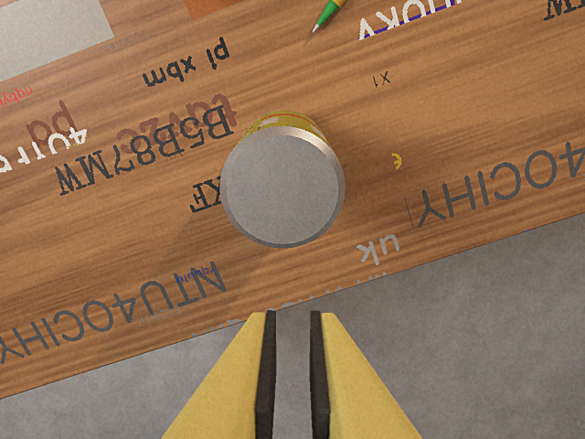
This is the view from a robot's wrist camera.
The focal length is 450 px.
point x=113, y=428 distance from the can @ x=282, y=181 = 1.299 meters
the can @ x=282, y=181 z-depth = 0.232 meters
more remote of point x=239, y=303 and point x=113, y=428 = point x=113, y=428
estimated 3D distance, point x=409, y=380 to point x=498, y=430 = 0.316 meters
